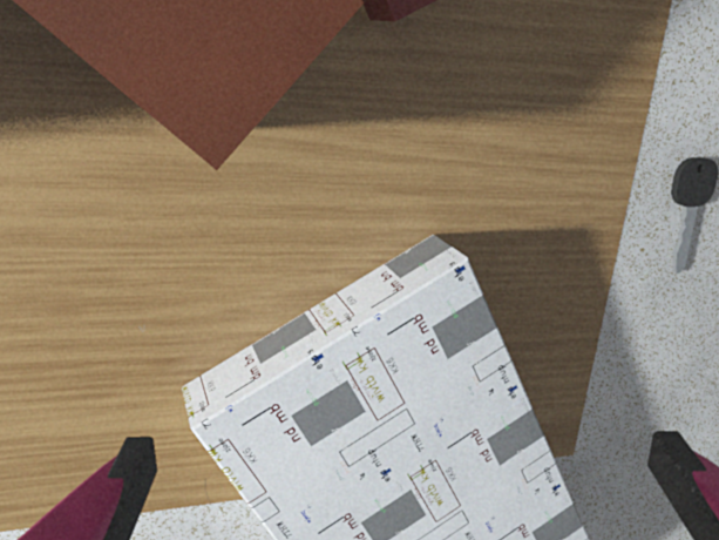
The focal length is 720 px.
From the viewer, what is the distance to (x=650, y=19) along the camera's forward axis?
282 mm

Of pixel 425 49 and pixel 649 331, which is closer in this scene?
pixel 425 49

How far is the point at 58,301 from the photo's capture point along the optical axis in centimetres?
24.3

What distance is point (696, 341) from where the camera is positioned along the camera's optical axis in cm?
35.1

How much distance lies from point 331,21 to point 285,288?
0.12 meters

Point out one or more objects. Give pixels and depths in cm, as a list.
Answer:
- box (388, 423): 26.7 cm
- key (690, 197): 31.5 cm

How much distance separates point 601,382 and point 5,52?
0.915ft

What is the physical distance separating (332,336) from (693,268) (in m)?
0.19

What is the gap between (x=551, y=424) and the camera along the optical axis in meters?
0.34

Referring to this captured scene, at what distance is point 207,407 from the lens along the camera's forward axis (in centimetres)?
24.8

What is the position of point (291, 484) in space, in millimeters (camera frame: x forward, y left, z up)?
(261, 25, -78)

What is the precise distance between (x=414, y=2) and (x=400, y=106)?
43mm

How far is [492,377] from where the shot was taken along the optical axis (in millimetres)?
276

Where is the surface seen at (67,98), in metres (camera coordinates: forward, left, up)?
(0.224, 0.090, 0.053)

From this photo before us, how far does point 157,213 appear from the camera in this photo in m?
0.24

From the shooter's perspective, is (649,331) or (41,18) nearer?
(41,18)

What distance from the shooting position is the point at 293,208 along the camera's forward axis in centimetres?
25.9
